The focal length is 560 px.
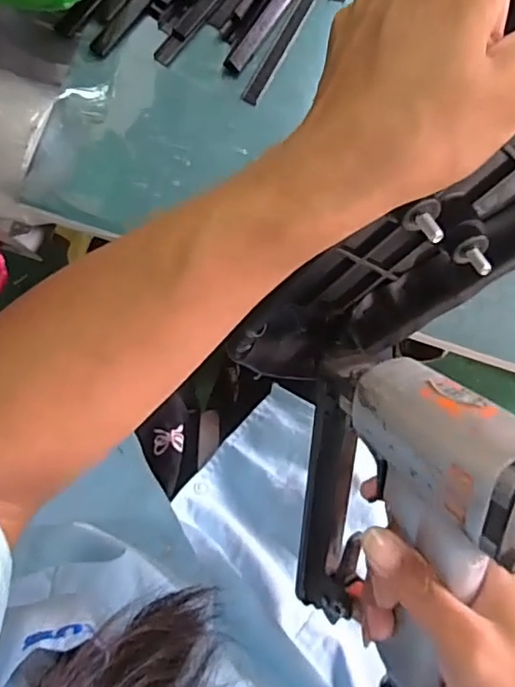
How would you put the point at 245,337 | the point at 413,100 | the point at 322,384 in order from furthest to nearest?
the point at 322,384
the point at 245,337
the point at 413,100

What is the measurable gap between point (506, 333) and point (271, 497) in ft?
0.791

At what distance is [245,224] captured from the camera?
0.594ft

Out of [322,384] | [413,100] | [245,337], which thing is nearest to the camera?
[413,100]

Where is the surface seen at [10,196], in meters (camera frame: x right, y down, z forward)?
(-0.155, -0.093, 0.334)

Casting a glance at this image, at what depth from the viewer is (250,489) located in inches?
19.57

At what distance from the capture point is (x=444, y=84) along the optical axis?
157mm

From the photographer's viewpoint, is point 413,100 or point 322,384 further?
point 322,384

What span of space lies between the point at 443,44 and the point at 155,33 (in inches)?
9.51

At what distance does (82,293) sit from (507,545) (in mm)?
181

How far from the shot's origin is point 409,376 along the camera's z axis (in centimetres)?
26.3

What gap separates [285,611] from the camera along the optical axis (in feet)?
1.340

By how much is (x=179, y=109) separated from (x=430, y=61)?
0.705ft

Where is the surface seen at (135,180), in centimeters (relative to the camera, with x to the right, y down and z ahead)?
(-7.5, -10.1, 32.8)

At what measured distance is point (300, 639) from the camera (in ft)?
1.318

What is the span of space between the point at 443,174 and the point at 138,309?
0.367 feet

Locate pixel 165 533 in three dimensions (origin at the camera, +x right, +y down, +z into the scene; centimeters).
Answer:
(-6.6, 13.0, 41.4)

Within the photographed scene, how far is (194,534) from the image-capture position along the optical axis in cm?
41.2

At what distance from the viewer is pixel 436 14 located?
0.501 ft

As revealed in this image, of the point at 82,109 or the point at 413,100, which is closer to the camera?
the point at 413,100

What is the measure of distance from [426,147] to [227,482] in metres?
0.385

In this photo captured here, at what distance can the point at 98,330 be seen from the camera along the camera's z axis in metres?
0.203

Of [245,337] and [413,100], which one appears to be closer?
[413,100]
